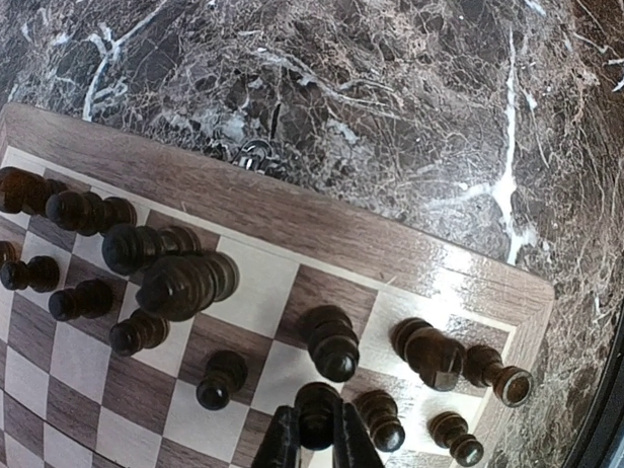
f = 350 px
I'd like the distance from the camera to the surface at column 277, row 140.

15.1 centimetres.

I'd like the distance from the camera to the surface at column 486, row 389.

12.4 centimetres.

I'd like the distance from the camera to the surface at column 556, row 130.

15.5 centimetres.

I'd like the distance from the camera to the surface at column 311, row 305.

12.4 centimetres.

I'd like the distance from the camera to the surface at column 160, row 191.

12.4 centimetres.

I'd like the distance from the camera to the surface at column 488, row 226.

15.2 centimetres.

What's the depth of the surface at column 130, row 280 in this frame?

Depth: 12.2 centimetres.

